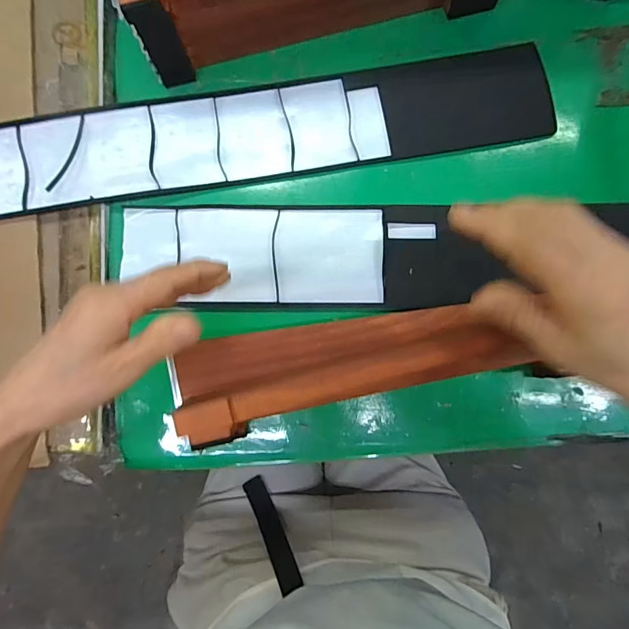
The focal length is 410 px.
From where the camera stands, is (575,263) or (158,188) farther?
(158,188)

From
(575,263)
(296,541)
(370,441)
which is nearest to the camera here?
(575,263)

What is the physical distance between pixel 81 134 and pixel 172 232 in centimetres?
13.3

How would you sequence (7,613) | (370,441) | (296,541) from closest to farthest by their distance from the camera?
1. (370,441)
2. (296,541)
3. (7,613)

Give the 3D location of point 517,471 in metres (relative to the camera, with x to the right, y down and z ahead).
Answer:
(0.497, 0.387, 1.041)

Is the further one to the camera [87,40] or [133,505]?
[133,505]

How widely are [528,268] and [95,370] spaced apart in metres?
0.22

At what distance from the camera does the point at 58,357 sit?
199 millimetres

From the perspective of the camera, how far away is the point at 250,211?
39.1 cm

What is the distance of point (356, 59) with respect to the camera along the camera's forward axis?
1.355 ft

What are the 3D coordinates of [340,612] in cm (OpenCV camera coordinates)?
(1.6, 19.1, 26.6)

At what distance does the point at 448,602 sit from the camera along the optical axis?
0.988ft

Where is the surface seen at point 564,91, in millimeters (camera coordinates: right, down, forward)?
(247, -222, 415)

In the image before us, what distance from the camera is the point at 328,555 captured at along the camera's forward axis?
45.1 cm

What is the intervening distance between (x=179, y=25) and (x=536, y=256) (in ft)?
1.18

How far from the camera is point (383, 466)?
514 millimetres

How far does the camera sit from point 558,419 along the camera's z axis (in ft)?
1.24

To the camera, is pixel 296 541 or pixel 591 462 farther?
pixel 591 462

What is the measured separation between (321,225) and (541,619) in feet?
3.76

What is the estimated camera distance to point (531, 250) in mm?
192

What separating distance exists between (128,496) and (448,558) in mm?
843

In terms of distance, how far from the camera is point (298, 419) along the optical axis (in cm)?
37.1

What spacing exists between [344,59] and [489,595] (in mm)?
560
